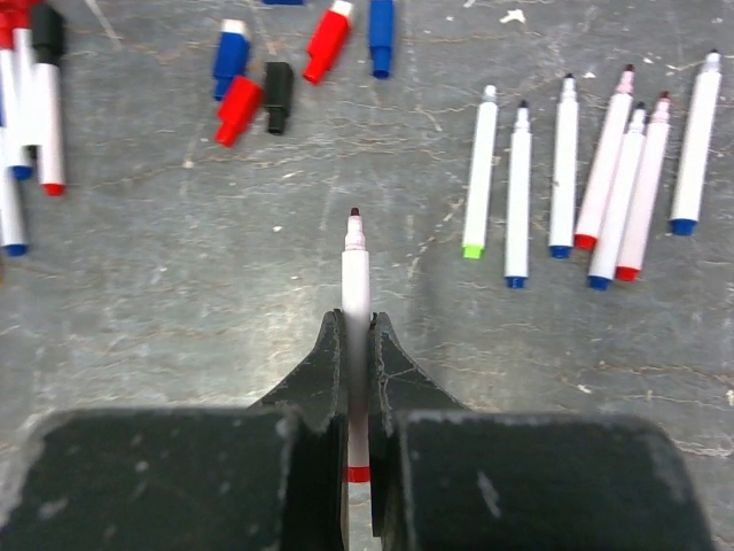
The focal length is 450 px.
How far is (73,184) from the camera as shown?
240 millimetres

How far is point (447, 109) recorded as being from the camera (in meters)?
0.22

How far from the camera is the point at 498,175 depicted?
210mm

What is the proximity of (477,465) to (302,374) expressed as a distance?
65mm

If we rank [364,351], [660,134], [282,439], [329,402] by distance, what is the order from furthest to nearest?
[660,134]
[364,351]
[329,402]
[282,439]

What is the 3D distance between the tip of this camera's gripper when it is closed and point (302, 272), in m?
0.08

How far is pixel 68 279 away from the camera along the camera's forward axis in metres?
0.24

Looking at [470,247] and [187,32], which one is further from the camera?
[187,32]

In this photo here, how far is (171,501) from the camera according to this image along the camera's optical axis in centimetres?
3.1

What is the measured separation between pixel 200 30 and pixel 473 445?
0.884 ft

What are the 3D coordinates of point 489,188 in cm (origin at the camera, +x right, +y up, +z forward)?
(5.6, 4.1, 20.6)

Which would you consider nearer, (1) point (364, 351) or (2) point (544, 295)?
(1) point (364, 351)

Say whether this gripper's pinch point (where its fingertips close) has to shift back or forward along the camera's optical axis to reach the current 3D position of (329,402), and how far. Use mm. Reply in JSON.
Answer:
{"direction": "back", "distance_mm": 71}

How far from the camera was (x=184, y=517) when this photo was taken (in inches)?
1.18

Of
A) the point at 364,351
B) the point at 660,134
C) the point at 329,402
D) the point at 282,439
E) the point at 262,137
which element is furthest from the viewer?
the point at 262,137

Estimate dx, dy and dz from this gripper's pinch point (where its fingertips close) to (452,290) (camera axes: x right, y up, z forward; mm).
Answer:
(42, 10, 59)

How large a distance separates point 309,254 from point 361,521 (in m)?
0.14

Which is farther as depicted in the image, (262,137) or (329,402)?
(262,137)

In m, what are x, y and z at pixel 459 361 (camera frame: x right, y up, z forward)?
(0.043, -0.039, 0.206)

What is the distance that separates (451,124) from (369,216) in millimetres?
59

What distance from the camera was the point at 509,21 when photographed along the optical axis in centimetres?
21.6

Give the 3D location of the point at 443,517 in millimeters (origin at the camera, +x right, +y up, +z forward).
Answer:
(5, -16, 30)

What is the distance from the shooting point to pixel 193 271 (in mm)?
227

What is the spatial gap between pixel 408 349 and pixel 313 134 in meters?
0.12

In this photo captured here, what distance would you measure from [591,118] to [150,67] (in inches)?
8.96

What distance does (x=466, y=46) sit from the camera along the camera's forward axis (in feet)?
0.71

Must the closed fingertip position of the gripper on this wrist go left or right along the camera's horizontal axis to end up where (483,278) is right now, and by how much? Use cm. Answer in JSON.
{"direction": "right", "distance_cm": 5.6}
